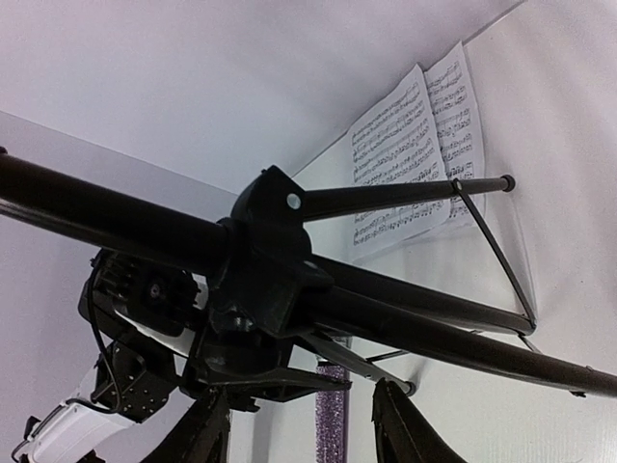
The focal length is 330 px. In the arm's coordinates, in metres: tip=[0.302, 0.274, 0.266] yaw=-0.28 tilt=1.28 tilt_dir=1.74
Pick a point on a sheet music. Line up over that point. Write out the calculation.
Sheet music: at (410, 159)
Going straight down, the gripper lands at: (550, 376)
Gap right in the image ≈ -0.098 m
Gap up in the image ≈ 0.341 m
Image right, in the arm's axes = (cos(yaw), sin(yaw)) = (cos(-0.28), sin(-0.28)) = (0.961, -0.276)
Image up, in the arm's axes = (-sin(yaw), cos(yaw)) = (0.276, 0.961)
Move = gap right × image right + gap up × image up = -0.098 × (0.961, -0.276) + 0.341 × (0.276, 0.961) = (0.000, 0.355) m
New position = tip + move = (0.302, 0.274) + (0.000, 0.355) = (0.302, 0.629) m
Distance to move = √(0.000² + 0.355²) = 0.355 m
Lined up already (within 0.02 m)? 0.355 ≥ 0.02, so no
